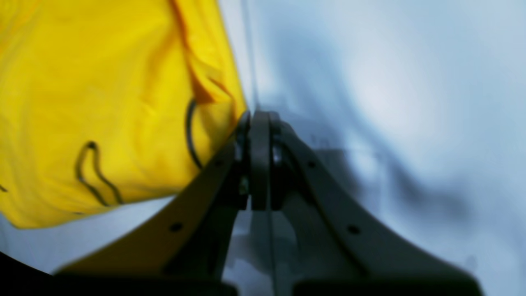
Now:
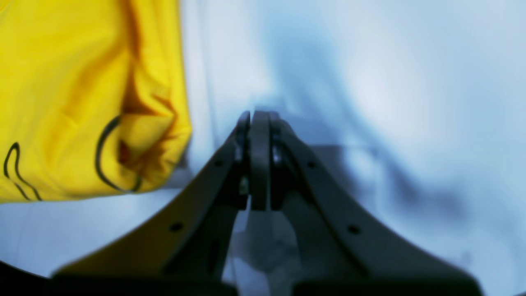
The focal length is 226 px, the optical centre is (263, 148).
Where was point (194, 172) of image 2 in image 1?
hidden
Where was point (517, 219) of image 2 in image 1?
out of view
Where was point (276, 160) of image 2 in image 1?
on the gripper
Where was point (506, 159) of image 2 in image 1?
out of view
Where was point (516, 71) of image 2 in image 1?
out of view
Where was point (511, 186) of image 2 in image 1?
out of view
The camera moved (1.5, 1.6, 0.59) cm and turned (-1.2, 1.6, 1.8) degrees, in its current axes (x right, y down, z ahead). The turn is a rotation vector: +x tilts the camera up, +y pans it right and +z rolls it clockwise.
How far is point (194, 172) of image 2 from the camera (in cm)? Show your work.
In image 1: hidden, so can't triangulate
Depth ≈ 15.6 cm
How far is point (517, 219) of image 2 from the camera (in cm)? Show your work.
In image 1: out of view, so can't triangulate
Depth ≈ 12.5 cm
